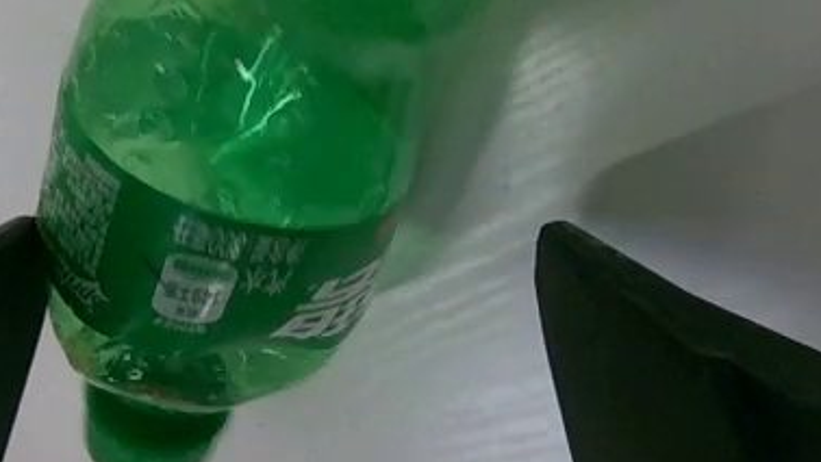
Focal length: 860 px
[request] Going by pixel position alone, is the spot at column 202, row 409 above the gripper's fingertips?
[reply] no
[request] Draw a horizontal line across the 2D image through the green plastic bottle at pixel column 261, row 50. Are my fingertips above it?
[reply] no
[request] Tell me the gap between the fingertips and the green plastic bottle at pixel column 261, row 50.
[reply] 4.7 centimeters
